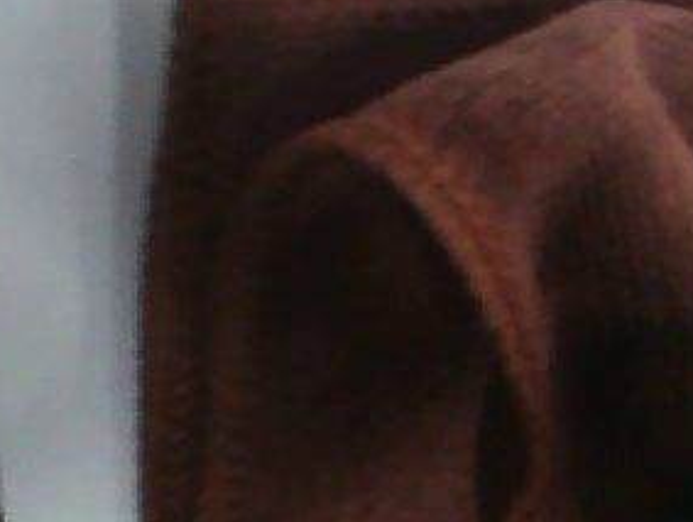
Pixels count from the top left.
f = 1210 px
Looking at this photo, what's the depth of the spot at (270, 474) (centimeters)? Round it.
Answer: 13 cm, roughly.
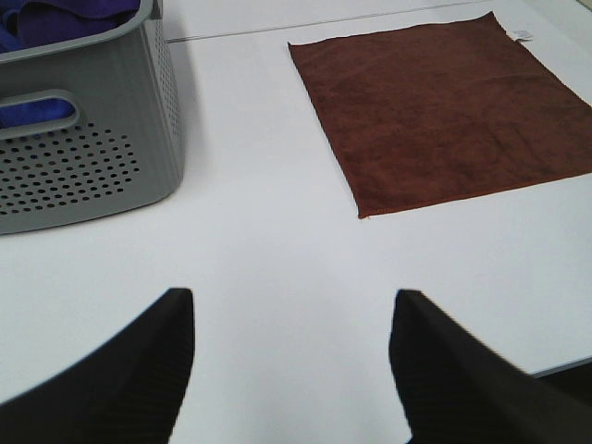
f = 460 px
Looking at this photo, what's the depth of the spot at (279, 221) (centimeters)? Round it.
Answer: 46 cm, roughly.
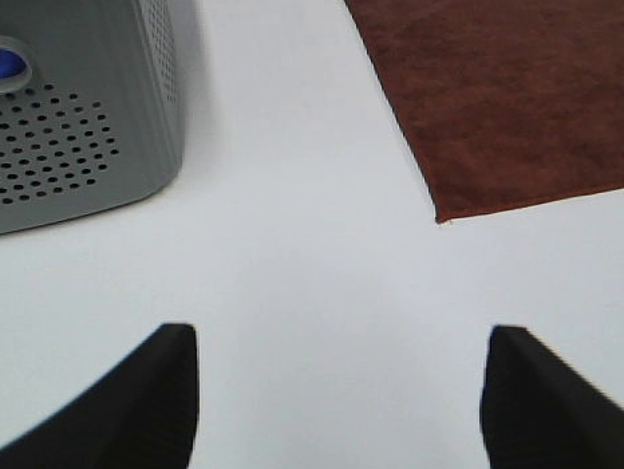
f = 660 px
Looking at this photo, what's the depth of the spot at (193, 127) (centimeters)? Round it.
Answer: 52 cm, roughly.
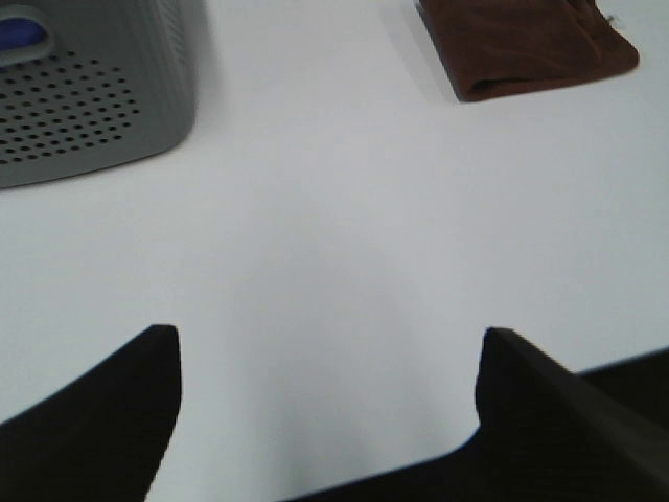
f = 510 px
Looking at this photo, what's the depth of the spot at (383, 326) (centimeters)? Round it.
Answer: 36 cm, roughly.
